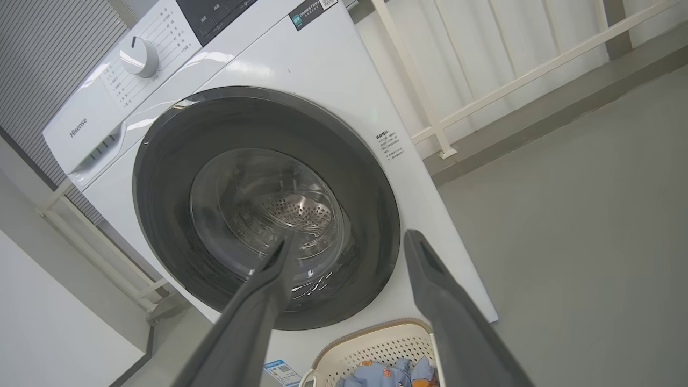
From this photo, how wide is the knob at (137, 54)?
55 mm

Depth estimate for the white railing at (613, 31), please.
1018 mm

Please report the distance between the lens and the knob at (137, 54).
376 mm

Estimate how far from the lens the basket at (398, 339) is.
566 mm

